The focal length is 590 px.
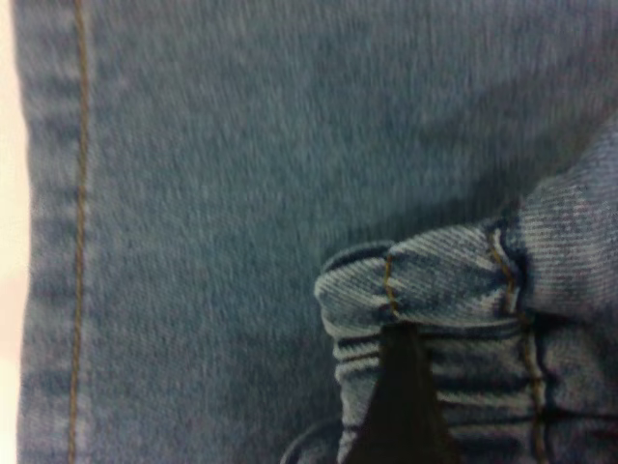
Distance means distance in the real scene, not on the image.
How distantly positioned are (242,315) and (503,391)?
7.3cm

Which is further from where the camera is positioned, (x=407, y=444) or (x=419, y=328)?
(x=419, y=328)

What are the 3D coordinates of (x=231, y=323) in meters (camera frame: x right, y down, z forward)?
(-0.024, 0.024, 0.168)

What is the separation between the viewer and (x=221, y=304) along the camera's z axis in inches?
6.65

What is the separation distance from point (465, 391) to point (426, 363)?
1.11 inches

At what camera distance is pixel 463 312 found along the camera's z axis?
0.13 meters

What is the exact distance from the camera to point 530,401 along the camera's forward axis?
13.0 cm

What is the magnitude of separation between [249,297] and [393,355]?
0.07 metres

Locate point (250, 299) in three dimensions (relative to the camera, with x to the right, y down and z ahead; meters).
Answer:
(-0.018, 0.017, 0.168)

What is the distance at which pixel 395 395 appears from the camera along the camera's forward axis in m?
0.10

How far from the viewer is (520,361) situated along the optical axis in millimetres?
131

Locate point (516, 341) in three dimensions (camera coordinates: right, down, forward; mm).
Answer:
(44, 23, 131)

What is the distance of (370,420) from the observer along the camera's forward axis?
91mm

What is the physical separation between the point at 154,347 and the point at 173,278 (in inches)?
0.80

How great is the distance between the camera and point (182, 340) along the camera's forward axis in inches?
6.67

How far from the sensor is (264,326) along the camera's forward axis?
0.548 feet

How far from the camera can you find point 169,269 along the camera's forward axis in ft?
0.56
